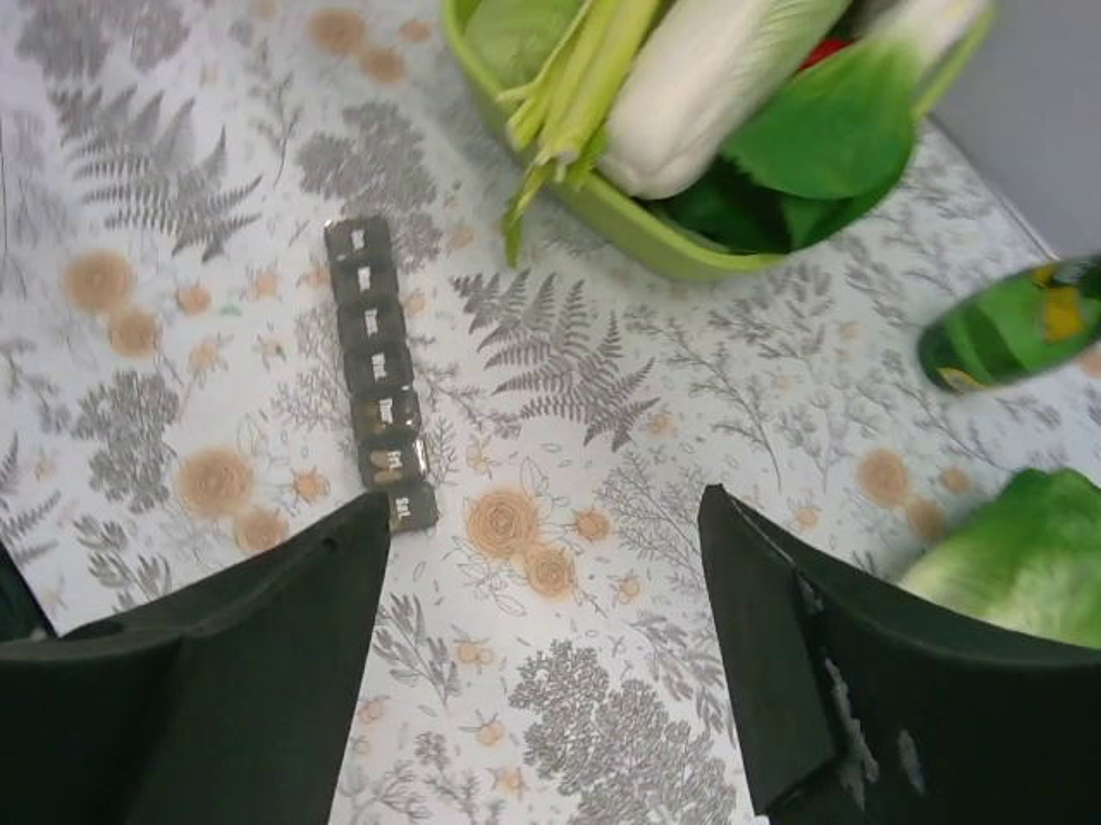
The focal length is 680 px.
Query: What is the true length of the pill organizer @ (387, 420), not its size in pixels? Round it. Tell me briefly.
Result: The real-world length of the pill organizer @ (387, 420) comes to approximately 20 cm.
Query: Give your best guess for how wide the pill organizer @ (387, 420) is. Round it. Tell me briefly.
Result: The real-world width of the pill organizer @ (387, 420) is close to 4 cm.
Query: The green tray @ (651, 241) — depth? Round it. Tell me briefly.
Result: The distance between the lens and the green tray @ (651, 241) is 41 cm.
